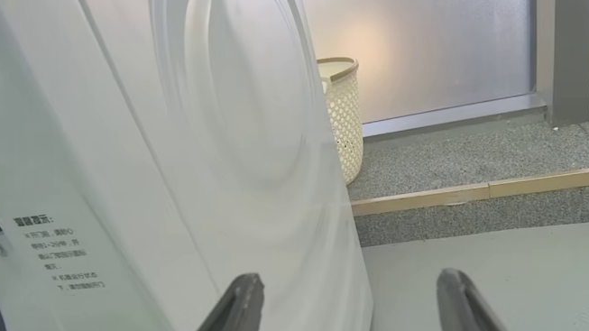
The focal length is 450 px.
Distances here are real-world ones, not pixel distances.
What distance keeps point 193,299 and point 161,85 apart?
134 millimetres

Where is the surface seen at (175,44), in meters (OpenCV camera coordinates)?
(-0.075, -0.076, 0.306)

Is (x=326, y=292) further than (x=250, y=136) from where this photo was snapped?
Yes

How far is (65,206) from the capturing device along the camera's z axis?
0.232 m

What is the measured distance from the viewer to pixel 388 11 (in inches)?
44.48

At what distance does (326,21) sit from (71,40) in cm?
101.1

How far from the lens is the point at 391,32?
1153 millimetres

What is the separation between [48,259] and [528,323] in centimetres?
71.6

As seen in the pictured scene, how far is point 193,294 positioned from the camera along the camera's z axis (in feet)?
0.935

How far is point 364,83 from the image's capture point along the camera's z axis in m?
1.226

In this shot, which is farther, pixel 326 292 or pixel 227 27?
pixel 326 292

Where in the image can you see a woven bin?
[342, 116]

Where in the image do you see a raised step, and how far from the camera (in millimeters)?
(585, 170), 844 millimeters

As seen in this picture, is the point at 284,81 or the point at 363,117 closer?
the point at 284,81

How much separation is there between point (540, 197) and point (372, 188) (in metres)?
0.364

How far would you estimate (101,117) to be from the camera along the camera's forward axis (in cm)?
23.8

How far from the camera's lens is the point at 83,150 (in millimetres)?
224

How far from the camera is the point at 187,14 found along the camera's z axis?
32.2 centimetres

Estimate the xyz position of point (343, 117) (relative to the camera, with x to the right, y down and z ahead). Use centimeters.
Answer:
(10.3, -10.0, 96.2)
